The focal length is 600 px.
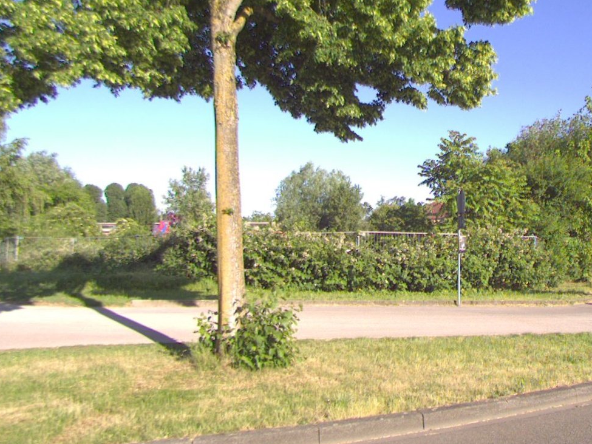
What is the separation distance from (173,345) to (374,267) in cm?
1077

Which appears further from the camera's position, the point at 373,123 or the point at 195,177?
the point at 195,177

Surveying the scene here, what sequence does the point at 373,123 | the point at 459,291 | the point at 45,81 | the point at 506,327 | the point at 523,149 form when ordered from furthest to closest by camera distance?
1. the point at 523,149
2. the point at 459,291
3. the point at 506,327
4. the point at 373,123
5. the point at 45,81

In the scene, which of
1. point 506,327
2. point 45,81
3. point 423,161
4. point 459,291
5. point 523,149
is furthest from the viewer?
point 523,149

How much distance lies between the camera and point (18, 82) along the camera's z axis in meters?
6.84

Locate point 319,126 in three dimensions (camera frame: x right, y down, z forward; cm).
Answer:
(33, -123, 819)

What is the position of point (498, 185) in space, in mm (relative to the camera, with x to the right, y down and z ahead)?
(7278, -1284, 20940)

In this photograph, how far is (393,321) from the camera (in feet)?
36.7

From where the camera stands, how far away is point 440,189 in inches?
844

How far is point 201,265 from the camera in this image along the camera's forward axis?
20.9 m

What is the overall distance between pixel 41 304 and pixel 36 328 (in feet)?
12.8

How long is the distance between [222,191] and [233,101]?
1056 mm

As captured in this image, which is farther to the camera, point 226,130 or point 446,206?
point 446,206

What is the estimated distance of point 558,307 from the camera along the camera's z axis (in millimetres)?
13849

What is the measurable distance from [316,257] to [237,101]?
1169cm

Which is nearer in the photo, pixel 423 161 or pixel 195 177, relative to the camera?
pixel 423 161

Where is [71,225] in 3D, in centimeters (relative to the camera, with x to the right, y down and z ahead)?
(-1567, 28, 4656)

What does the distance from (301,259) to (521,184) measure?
34.8 feet

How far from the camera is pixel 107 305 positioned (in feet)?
44.0

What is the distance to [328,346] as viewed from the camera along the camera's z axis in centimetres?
892

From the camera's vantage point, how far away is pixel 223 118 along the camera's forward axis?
7.38 metres

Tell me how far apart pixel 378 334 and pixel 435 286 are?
8.89 m

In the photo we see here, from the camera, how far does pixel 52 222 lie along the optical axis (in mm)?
46517
